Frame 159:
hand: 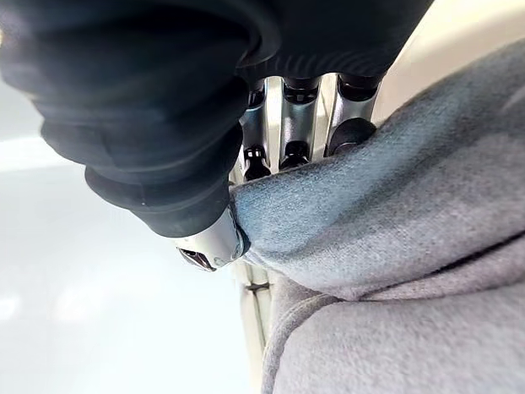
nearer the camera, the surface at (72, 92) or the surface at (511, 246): surface at (72, 92)
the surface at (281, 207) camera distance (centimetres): 9
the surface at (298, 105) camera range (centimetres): 13
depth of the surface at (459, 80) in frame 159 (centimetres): 8
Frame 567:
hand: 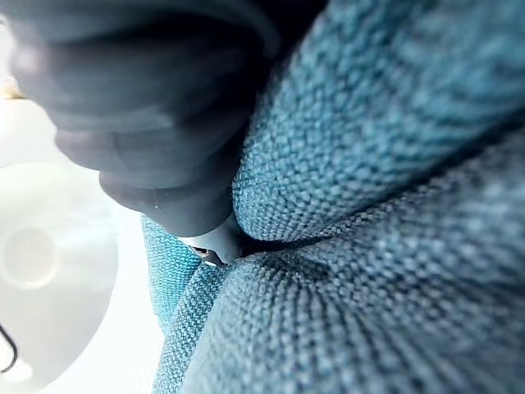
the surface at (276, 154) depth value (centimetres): 5
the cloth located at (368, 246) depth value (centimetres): 5
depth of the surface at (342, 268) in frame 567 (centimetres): 5
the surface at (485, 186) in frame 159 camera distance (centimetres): 7
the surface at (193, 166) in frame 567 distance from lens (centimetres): 6
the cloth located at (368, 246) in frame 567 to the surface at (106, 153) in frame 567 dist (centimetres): 6
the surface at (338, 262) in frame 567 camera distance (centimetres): 5
